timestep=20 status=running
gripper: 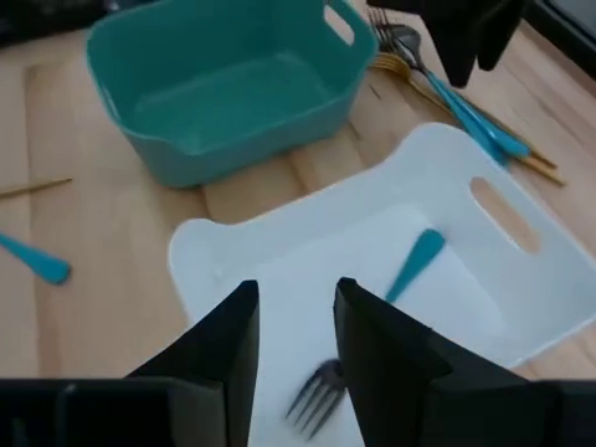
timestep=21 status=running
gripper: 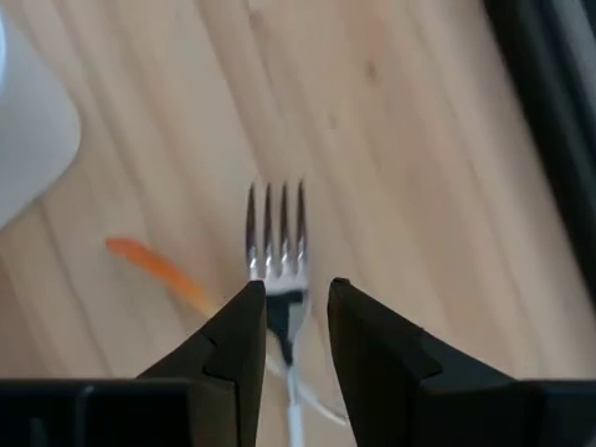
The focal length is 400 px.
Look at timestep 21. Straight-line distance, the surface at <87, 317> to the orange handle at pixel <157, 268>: 3.6 cm.
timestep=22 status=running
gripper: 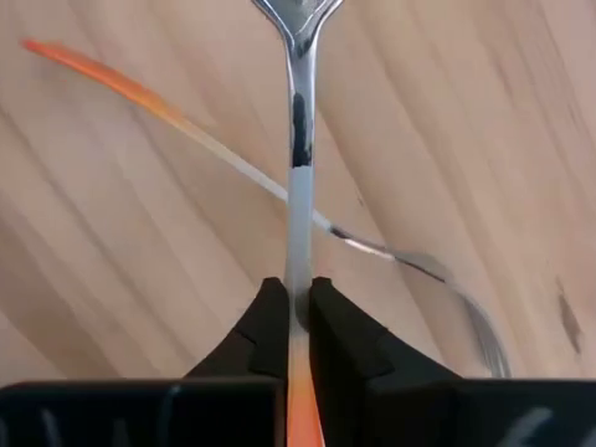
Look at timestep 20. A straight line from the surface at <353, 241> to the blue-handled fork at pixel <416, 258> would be 4.6 cm long.
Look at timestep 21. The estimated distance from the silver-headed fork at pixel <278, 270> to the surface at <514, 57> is 15.4 cm.
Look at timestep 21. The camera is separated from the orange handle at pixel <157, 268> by 17.3 cm.
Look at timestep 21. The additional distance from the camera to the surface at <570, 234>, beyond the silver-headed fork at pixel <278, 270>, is 3.5 cm.
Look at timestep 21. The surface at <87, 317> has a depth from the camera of 16.7 cm.
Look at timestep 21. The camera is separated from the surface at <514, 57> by 20.3 cm.
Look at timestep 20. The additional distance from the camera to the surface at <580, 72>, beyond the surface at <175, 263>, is 21.2 cm.
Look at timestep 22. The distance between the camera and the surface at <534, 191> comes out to 15.9 cm.
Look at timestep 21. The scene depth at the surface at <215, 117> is 18.1 cm.
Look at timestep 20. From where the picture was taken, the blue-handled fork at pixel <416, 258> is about 29.4 cm away.
